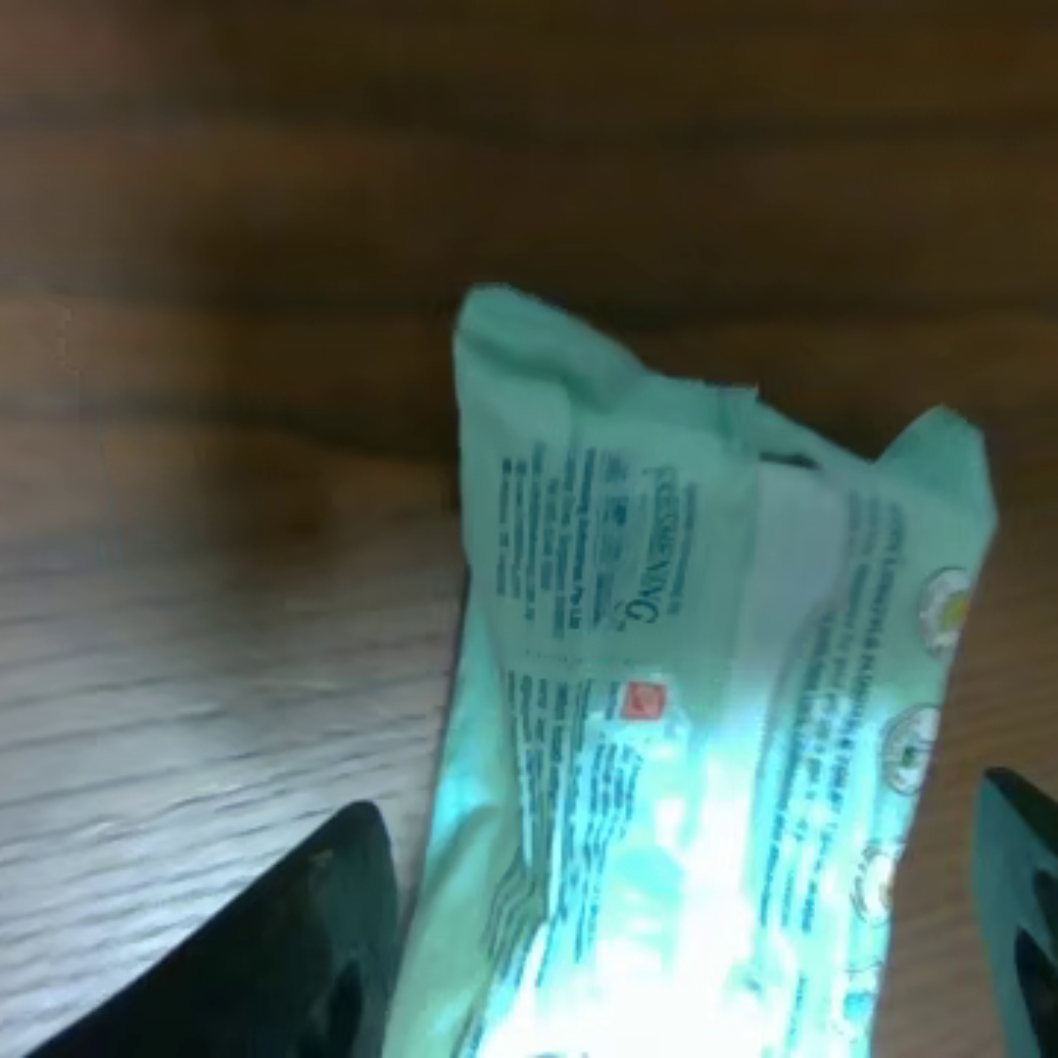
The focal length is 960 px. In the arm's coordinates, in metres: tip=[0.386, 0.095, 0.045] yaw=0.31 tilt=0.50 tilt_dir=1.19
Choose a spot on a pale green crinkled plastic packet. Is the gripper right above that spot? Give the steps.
Pale green crinkled plastic packet: at (724, 571)
Going straight down, the gripper lands at: (575, 781)
Error right in the image ≈ 0.018 m
Error up in the image ≈ 0.028 m
Image right, in the arm's axes = (cos(yaw), sin(yaw)) = (cos(0.31), sin(0.31)) = (0.952, 0.305)
Image up, in the arm's axes = (-sin(yaw), cos(yaw)) = (-0.305, 0.952)
Move = error right × image right + error up × image up = 0.018 × (0.952, 0.305) + 0.028 × (-0.305, 0.952) = (0.009, 0.032) m
Goal = tip + move = (0.386, 0.095) + (0.009, 0.032) = (0.395, 0.127) m
Distance to move = √(0.009² + 0.032²) = 0.033 m
Lined up (within 0.02 m)? 0.033 ≥ 0.02, so no
